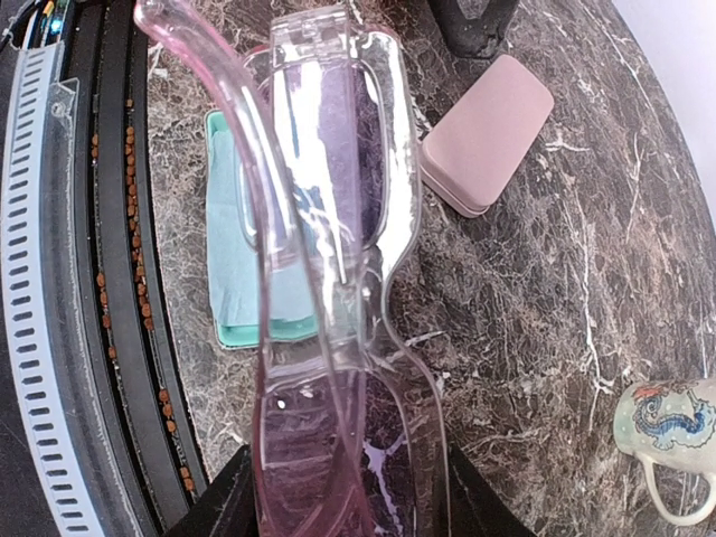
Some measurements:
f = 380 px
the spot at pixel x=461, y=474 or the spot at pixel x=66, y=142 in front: the spot at pixel x=461, y=474
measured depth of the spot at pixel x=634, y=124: 37.6 cm
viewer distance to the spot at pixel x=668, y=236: 35.5 cm
